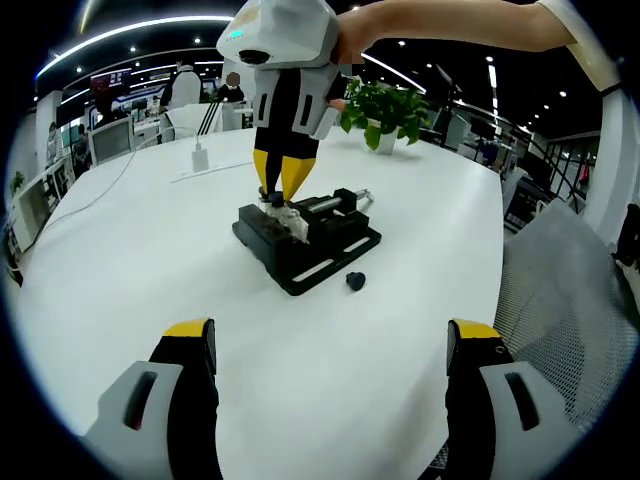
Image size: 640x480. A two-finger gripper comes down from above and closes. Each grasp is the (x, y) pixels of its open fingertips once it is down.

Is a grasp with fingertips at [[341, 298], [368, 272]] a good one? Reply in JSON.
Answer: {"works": true}

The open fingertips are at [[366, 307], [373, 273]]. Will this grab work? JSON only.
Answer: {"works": false, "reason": "slips"}

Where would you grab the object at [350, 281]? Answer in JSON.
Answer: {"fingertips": [[344, 267], [362, 301]]}

